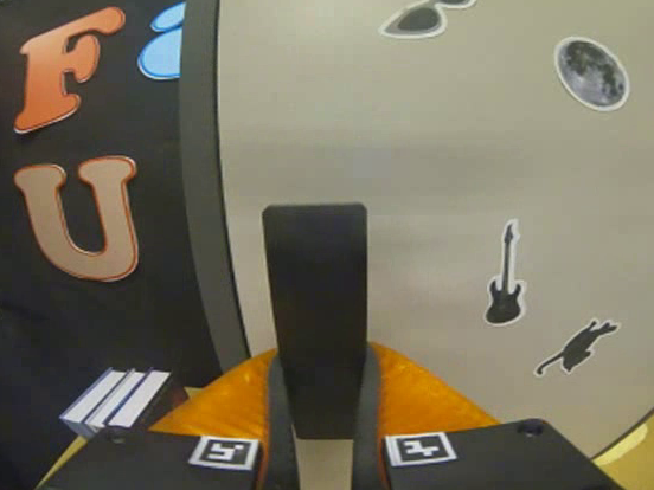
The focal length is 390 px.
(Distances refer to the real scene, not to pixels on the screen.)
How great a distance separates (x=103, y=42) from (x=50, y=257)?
0.585m

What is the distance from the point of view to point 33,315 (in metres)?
0.788

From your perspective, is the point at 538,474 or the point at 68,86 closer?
the point at 538,474

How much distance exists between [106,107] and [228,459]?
0.847 m

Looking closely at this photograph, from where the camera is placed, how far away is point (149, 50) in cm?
65.0

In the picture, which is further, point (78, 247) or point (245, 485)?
point (78, 247)

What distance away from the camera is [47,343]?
2.644 feet

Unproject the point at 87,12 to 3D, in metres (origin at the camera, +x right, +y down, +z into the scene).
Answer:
(-0.570, -0.616, 0.618)

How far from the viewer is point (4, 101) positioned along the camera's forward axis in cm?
66.5

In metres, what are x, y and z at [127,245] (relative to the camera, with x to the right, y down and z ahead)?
(-0.421, 0.007, 0.745)

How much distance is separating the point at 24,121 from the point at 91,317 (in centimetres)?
57.3

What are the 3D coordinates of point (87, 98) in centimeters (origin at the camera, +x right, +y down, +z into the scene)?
(-52.5, -35.7, 67.2)

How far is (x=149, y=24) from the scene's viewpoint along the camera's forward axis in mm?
635

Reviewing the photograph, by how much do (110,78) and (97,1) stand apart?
261 millimetres

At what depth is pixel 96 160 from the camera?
27.52 inches

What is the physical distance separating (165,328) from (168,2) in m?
0.818

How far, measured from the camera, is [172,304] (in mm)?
771

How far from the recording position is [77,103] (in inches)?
26.53

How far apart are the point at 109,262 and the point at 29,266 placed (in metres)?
0.268

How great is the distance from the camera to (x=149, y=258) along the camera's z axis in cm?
75.1
